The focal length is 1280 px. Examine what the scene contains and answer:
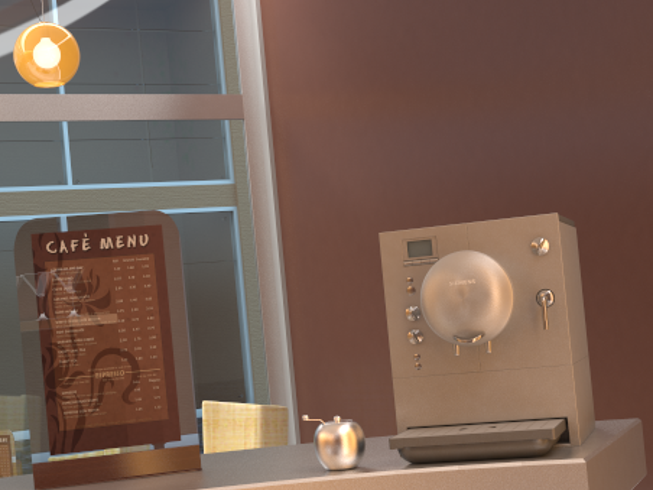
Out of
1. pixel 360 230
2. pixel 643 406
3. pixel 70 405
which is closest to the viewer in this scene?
pixel 70 405

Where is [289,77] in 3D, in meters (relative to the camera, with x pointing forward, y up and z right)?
(7.11, 0.92, -0.20)

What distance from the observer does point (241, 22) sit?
741cm

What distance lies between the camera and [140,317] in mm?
2007

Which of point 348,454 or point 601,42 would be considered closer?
point 348,454

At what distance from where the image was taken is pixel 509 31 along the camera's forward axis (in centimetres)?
521

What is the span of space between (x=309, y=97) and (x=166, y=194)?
0.96 m

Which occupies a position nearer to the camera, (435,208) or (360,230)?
(435,208)

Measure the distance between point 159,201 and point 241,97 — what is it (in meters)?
0.80

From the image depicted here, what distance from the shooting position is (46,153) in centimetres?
680

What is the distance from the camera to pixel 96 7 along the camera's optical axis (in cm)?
701

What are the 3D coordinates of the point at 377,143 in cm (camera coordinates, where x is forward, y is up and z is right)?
(630, 49, 25)

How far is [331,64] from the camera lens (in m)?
6.68

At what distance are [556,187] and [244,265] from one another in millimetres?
2712

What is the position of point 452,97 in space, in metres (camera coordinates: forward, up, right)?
(5.66, 0.65, 0.56)

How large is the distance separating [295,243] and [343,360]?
788mm

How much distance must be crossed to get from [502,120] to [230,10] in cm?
258

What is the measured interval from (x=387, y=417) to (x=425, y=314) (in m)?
4.57

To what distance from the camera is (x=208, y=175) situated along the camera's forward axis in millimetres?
7229

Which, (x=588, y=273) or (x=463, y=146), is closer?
(x=588, y=273)

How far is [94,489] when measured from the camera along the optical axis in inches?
73.7

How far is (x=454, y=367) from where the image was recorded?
1.90m

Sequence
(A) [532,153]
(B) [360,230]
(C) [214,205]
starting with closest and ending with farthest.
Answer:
(A) [532,153], (B) [360,230], (C) [214,205]
